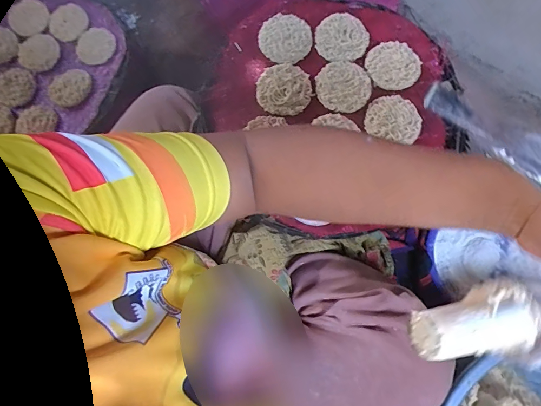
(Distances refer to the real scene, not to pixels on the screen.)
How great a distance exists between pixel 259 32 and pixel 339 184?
37.5cm

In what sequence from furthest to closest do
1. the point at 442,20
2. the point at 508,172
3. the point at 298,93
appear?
the point at 442,20
the point at 298,93
the point at 508,172

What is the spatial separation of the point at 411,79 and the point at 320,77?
0.424 ft

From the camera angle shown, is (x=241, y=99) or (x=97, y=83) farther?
(x=97, y=83)

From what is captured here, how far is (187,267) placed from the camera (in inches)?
12.85

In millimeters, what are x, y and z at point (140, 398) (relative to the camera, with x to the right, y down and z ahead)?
(-80, 121, 241)

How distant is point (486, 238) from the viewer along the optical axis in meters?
0.70

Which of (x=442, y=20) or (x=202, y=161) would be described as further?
(x=442, y=20)

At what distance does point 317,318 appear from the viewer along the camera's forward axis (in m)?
0.51

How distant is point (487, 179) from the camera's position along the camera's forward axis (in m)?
0.23

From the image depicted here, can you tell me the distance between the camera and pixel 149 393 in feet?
0.81

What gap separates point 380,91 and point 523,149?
0.43 m

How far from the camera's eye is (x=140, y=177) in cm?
25.6

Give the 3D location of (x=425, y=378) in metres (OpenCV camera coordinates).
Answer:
(0.181, 0.205, 0.452)

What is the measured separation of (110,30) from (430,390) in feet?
2.58

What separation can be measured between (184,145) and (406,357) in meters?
0.35

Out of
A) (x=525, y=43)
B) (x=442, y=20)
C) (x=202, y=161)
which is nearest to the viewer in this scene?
(x=202, y=161)

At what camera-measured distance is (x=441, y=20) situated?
770mm

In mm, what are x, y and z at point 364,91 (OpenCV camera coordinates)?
(132, -155, 541)

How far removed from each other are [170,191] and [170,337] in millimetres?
101

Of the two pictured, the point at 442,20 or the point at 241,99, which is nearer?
the point at 241,99

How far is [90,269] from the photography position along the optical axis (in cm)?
22.4

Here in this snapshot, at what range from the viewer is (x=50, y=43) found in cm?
71.1
